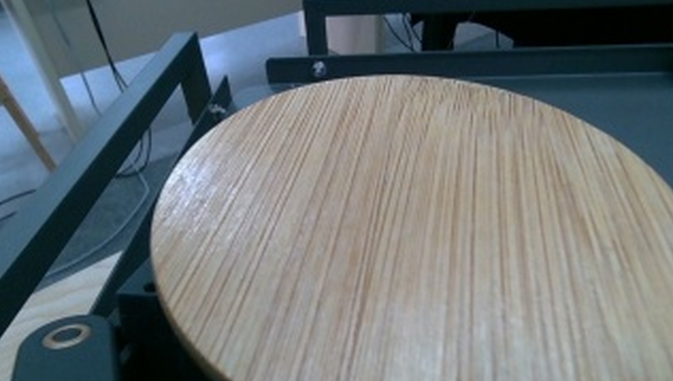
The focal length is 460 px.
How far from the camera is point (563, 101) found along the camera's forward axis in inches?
10.68

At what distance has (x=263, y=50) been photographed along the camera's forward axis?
2.23 meters

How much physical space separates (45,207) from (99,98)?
185.3 cm

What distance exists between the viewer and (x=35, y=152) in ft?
5.38

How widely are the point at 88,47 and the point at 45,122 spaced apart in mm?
686

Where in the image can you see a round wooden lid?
[433,260]

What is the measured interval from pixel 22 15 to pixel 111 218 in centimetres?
60.1

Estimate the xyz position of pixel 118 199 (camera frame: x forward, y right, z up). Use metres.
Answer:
(1.518, -0.705, -0.029)

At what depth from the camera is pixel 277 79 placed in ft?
1.03

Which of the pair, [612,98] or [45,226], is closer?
[45,226]

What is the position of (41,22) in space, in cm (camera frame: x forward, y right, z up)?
(131.4, -81.4, 46.4)

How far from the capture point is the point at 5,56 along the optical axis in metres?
2.47

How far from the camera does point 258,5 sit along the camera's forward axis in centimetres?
160.1

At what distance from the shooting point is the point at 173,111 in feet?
6.39

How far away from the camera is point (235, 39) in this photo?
7.663 feet

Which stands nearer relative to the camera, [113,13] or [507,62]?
[507,62]

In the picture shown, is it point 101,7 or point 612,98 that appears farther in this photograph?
point 101,7

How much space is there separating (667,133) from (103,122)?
26.9 centimetres
